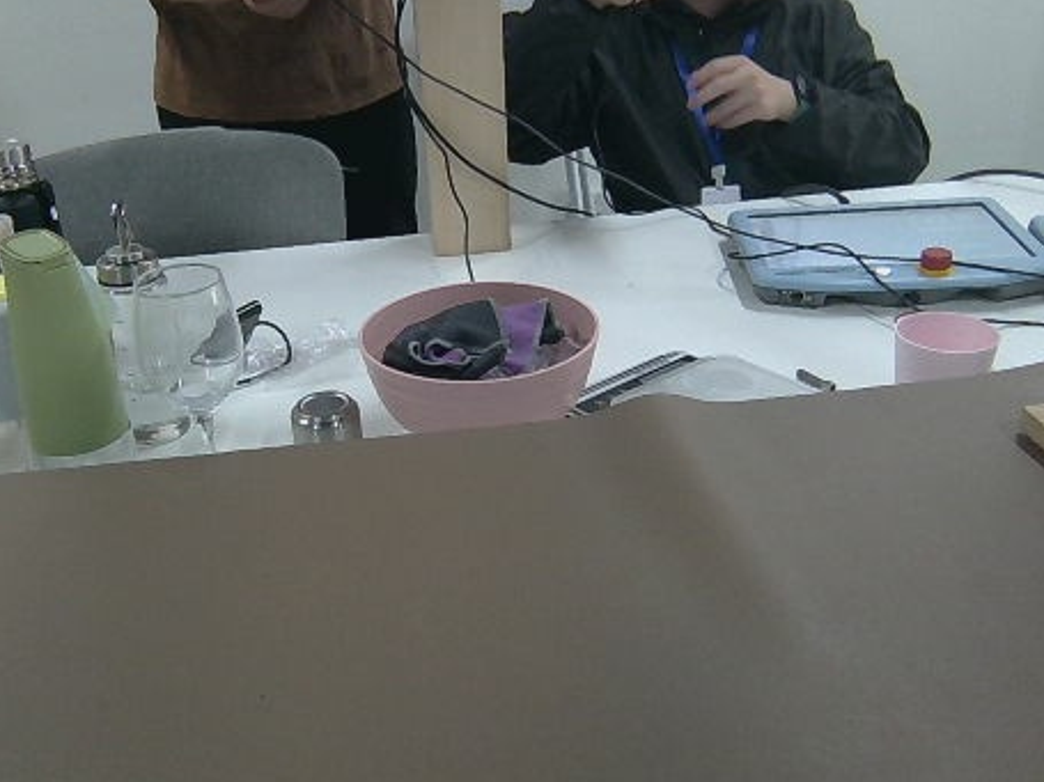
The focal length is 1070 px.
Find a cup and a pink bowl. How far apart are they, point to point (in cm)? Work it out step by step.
Cup: pixel (939, 342), depth ≈ 84.7 cm
Pink bowl: pixel (425, 404), depth ≈ 79.4 cm
Difference in the image plane ≈ 41.1 cm
Depth difference = 84.7 − 79.4 = 5.3 cm
Straight-line distance = √(difference in the image plane² + depth difference²) = √(41.1² + 5.3²) = 41.4 cm
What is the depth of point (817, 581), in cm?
55.0
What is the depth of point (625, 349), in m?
1.037
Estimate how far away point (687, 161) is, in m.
1.575
